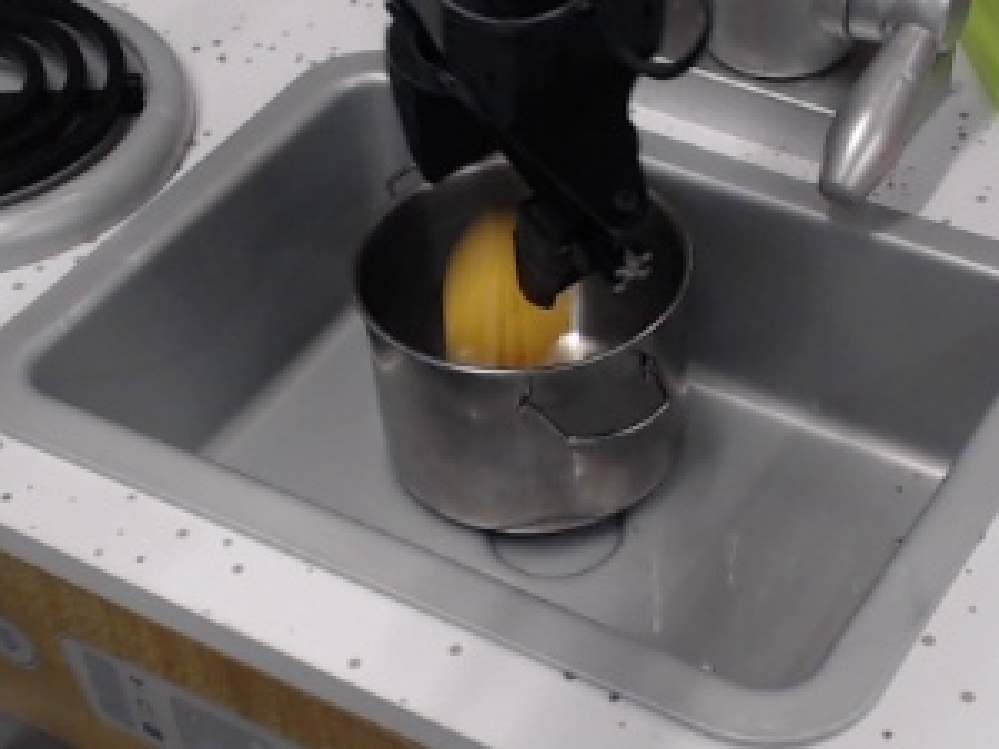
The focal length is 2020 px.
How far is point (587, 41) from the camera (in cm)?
46.5
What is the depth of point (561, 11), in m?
0.437
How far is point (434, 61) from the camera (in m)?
0.504
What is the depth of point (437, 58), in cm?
50.4
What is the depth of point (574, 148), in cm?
47.5
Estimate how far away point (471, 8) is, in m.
0.434
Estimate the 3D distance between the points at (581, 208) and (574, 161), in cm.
1.2
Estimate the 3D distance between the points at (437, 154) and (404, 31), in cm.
4.4
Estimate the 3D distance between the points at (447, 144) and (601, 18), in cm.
9.0
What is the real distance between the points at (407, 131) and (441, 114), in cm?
1.2
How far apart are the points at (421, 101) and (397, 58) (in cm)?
1.4
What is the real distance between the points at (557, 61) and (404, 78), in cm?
5.9
